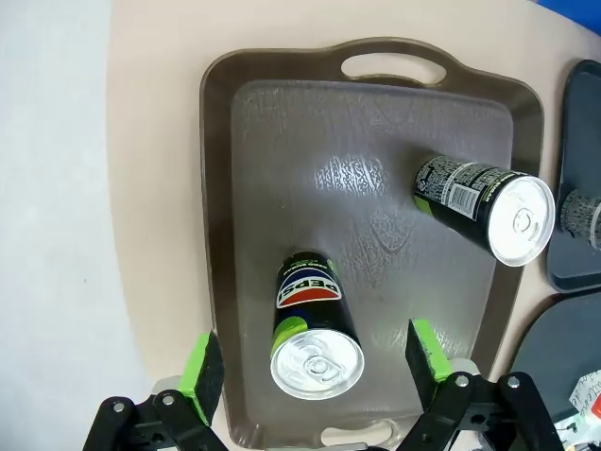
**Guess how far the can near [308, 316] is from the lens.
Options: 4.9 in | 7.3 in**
7.3 in

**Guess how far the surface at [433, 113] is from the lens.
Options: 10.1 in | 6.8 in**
10.1 in

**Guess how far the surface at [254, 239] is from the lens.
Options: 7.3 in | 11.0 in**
11.0 in

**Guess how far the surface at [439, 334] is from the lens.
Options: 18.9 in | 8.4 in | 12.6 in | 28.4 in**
12.6 in

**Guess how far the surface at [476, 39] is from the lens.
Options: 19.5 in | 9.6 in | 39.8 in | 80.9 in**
9.6 in

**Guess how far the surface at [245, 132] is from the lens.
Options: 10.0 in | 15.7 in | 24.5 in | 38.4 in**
10.0 in

